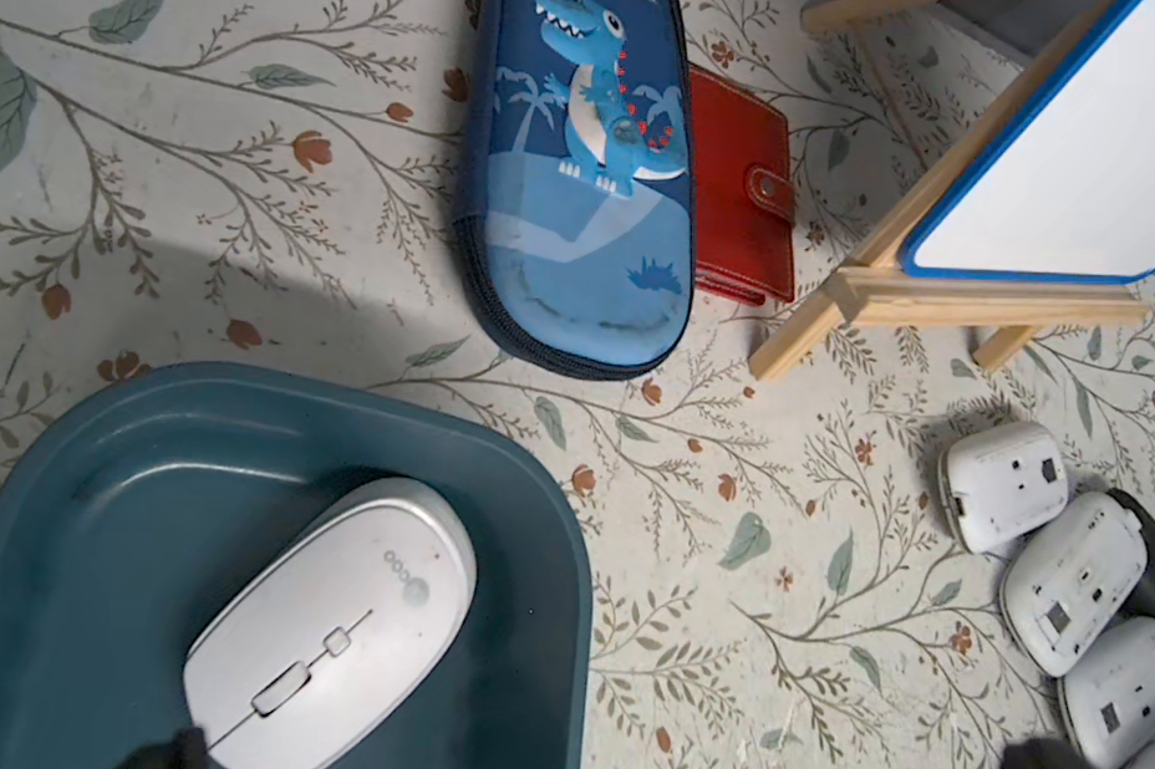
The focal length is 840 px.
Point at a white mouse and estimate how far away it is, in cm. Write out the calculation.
Pixel: (330, 633)
Endpoints: (268, 565), (401, 704)
Size in pixels = sqrt((401 - 268)^2 + (704 - 565)^2) = 192 px
Actual size ≈ 5.8 cm
Depth = focal length * actual size / size in pixels = 840 * 5.8 / 192 = 25.4 cm
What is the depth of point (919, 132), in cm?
53.9
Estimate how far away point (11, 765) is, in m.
0.231
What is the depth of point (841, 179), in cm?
48.7
